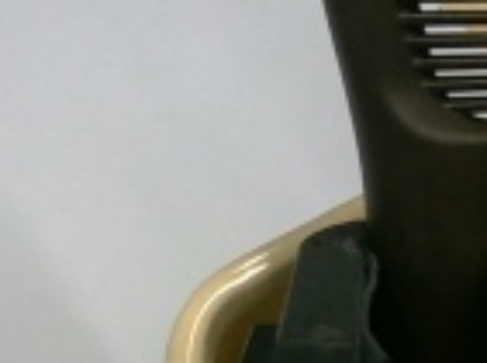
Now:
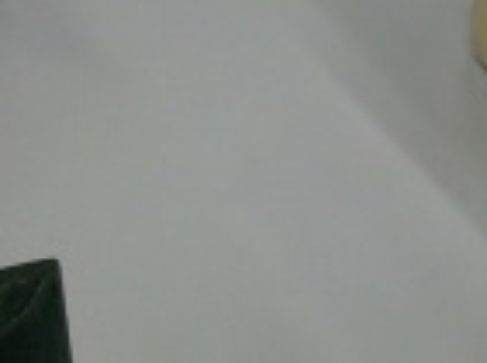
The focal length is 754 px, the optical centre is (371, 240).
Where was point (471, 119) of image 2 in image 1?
out of view
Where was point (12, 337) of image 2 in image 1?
on the gripper
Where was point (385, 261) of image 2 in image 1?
out of view
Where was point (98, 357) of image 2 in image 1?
out of view
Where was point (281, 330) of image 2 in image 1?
out of view
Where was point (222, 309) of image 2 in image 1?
out of view
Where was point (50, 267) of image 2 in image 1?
on the gripper
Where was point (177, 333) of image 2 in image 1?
out of view
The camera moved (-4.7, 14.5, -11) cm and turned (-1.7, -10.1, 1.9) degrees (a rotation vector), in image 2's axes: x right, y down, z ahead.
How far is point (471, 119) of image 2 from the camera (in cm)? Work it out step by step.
In image 1: out of view, so can't triangulate
Depth by eye ~ 28.4 cm
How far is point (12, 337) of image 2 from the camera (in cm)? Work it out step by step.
In image 1: it moves with the camera, so can't triangulate
Depth by eye ~ 7.3 cm
